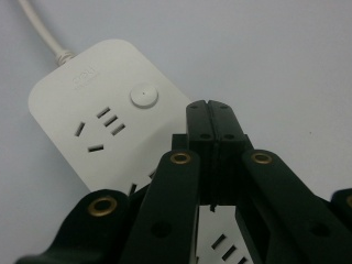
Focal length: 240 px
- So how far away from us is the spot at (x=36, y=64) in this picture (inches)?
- The camera is 6.9 inches from the spot at (x=36, y=64).
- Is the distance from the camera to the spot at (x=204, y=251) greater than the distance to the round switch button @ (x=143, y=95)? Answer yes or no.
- no
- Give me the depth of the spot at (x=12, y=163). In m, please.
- Maybe 0.150 metres.
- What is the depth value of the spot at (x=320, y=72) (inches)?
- Somewhere near 6.8 inches.
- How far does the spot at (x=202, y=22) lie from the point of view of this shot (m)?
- Around 0.192 metres.
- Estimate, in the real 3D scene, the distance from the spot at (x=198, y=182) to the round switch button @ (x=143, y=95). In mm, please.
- It comes to 74 millimetres.
